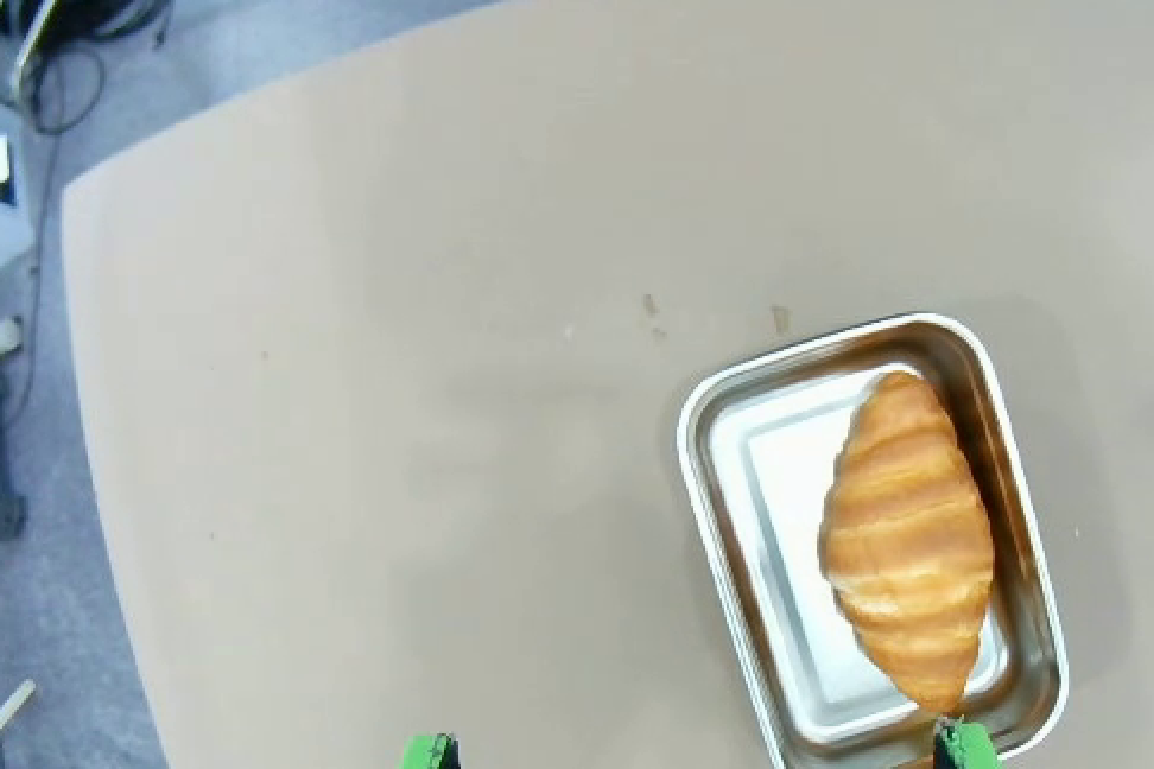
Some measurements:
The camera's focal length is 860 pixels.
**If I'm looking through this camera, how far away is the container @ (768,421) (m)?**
Approx. 0.368 m

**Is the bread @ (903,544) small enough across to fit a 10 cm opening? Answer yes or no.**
Yes

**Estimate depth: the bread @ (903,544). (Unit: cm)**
Approx. 33.1 cm

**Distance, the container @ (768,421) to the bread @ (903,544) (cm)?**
Approx. 8.1 cm

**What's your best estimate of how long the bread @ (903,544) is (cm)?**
Approx. 11.6 cm

